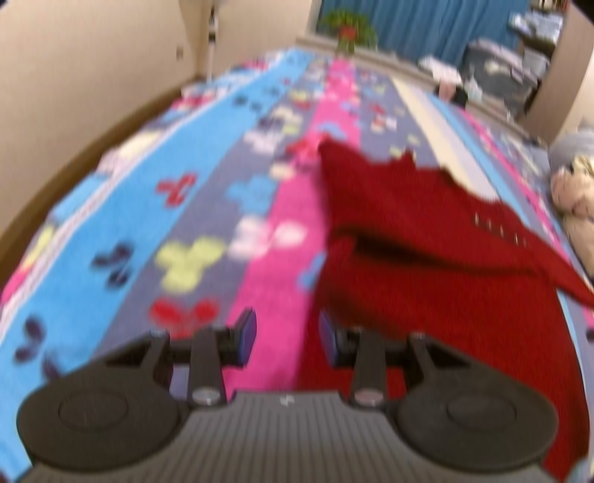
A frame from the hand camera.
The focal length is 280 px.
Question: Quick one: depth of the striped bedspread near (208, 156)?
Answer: Around 0.388 m.

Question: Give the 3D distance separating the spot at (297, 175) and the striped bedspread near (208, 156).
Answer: Around 0.137 m.

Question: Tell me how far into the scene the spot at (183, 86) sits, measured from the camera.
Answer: Around 1.679 m.

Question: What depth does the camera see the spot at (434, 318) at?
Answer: Around 0.264 m.

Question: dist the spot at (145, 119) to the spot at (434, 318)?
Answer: Around 1.803 m.

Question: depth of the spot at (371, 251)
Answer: Around 0.307 m.

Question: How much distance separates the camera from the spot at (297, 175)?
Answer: Around 0.402 m.

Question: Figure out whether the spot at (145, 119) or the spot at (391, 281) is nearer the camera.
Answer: The spot at (391, 281).

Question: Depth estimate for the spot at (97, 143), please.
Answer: Around 1.096 m.

